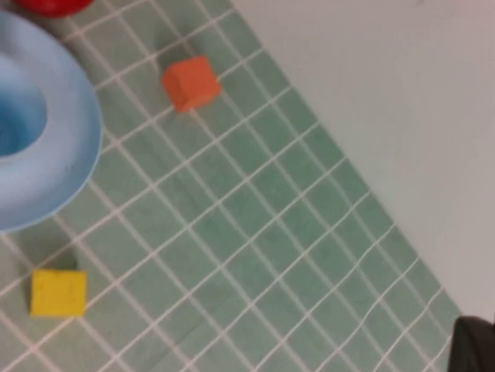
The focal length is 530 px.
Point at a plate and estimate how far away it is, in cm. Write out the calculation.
Location: (62, 159)
Edge pixels: (51, 37), (51, 215)
Apparent span = 215 - 37 = 178 px
True span: about 15.0 cm
Distance from the camera = focal length * true span / apparent span = 530 * 15.0 / 178 = 44.7 cm
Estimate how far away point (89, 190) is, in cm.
46.5
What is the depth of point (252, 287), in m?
0.526
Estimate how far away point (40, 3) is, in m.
0.431
